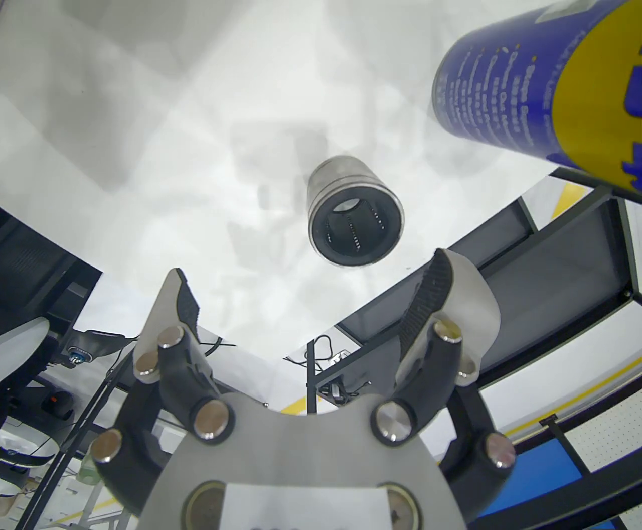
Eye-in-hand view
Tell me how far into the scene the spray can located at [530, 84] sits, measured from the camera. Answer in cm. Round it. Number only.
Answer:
8
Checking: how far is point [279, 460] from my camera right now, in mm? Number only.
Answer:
52
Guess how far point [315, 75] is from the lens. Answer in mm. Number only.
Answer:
146
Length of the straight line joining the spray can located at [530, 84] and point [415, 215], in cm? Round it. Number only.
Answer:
12
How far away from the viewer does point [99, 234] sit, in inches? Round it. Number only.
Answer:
8
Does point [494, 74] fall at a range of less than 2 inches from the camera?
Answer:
No
